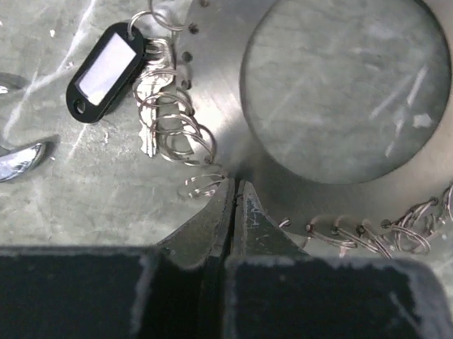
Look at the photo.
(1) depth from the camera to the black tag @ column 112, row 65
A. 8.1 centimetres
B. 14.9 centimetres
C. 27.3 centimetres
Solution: B
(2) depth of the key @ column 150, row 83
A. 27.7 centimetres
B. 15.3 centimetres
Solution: B
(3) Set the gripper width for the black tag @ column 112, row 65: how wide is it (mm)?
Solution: 20 millimetres
